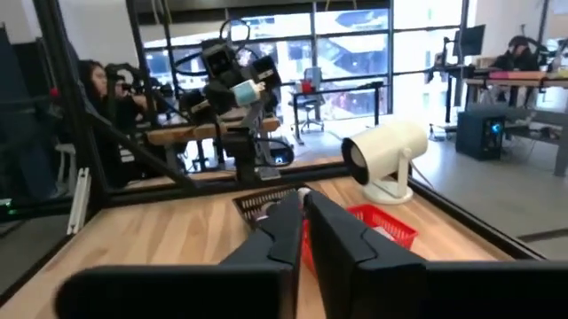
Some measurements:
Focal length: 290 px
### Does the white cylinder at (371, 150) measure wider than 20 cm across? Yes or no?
no

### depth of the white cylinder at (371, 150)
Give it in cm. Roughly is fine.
roughly 56 cm

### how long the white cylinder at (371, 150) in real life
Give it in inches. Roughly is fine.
roughly 7 in

